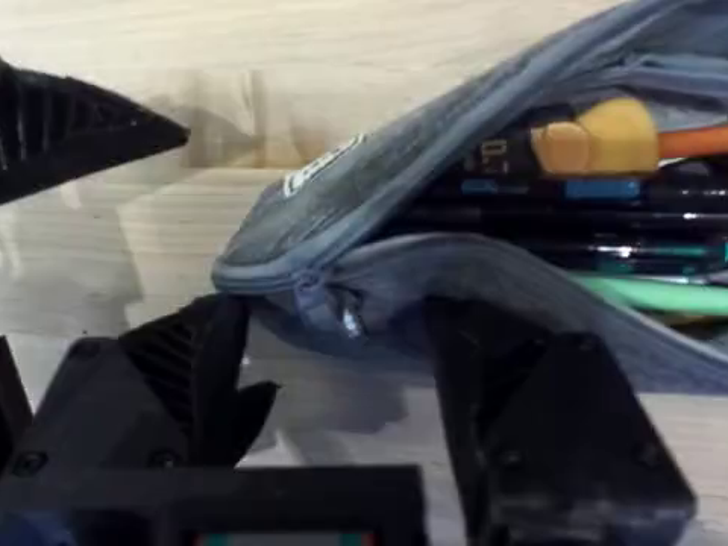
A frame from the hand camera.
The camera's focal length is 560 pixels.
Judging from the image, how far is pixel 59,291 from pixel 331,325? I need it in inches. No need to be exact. roughly 7 in
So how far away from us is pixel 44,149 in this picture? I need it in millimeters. 179 mm from the camera.
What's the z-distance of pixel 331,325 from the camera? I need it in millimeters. I'd estimate 197 mm.
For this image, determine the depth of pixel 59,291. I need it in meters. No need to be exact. Roughly 0.29 m from the viewpoint.
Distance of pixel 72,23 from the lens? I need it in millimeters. Pixel 72,23 sits about 273 mm away.
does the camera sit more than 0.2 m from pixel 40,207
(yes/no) Yes
